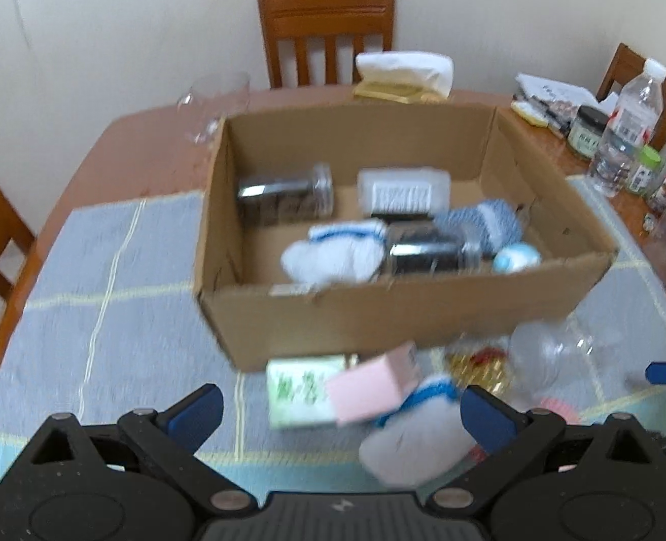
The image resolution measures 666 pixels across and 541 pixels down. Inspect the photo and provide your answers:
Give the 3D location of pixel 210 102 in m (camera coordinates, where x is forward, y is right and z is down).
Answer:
(0.422, -0.153, -0.211)

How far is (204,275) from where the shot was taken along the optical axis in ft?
0.668

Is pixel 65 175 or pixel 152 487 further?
pixel 65 175

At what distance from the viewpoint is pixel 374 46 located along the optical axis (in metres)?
0.976

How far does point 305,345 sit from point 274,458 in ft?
0.271

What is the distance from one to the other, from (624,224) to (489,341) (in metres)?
0.314

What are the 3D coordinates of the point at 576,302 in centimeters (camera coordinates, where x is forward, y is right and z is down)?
(26.1, 19.8, 2.3)

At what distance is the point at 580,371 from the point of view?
0.265 m

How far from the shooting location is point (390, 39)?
0.936 metres

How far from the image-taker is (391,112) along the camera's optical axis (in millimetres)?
343

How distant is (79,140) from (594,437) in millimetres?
1471

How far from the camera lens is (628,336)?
0.284 m

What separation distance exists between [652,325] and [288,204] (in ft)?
1.316

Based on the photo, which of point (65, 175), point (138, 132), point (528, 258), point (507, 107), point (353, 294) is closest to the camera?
point (353, 294)

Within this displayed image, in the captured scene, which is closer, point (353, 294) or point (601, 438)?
point (601, 438)

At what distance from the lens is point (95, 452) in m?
0.066

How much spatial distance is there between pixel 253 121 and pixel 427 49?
954mm

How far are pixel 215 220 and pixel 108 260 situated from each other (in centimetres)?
18.5

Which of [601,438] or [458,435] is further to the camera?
[458,435]

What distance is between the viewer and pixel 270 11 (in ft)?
2.726

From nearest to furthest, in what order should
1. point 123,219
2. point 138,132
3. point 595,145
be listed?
point 123,219 < point 595,145 < point 138,132

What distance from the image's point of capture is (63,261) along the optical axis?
350 millimetres

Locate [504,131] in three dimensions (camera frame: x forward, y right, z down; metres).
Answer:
(0.342, 0.175, -0.147)
